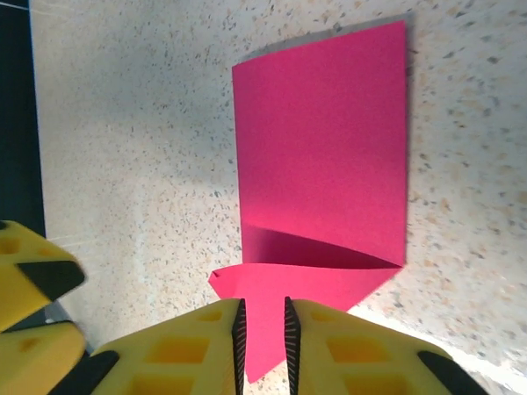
Looking through the wrist camera, do I go up or down to face the paper near (x=321, y=105) head-on? -> up
how far forward must the claw go to be level with the paper near (x=321, y=105)
Use centimeters. Leave out the unit. -> 9.3
In image terms, is the paper near (x=321, y=105) left of the end effector? Return a boolean. -> False
